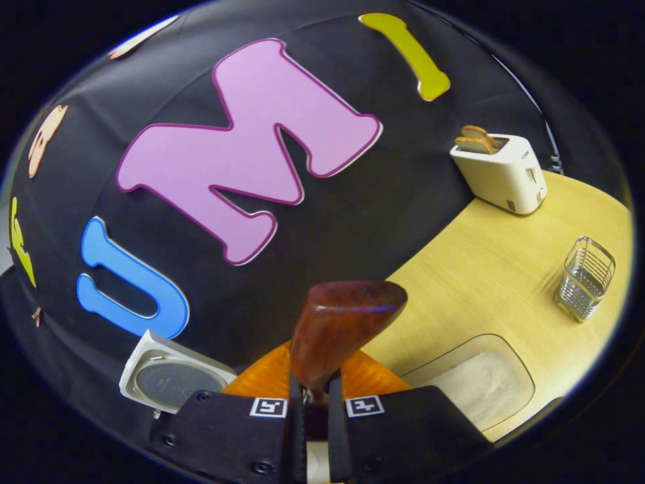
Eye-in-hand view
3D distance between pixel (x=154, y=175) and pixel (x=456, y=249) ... 0.616 meters
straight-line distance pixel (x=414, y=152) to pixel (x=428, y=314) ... 0.374 meters
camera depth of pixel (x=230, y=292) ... 0.381 meters
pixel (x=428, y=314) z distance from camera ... 0.391 meters
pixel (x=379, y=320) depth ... 0.064 meters
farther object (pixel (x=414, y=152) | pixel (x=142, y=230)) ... pixel (x=414, y=152)
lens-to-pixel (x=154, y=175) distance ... 0.227 meters
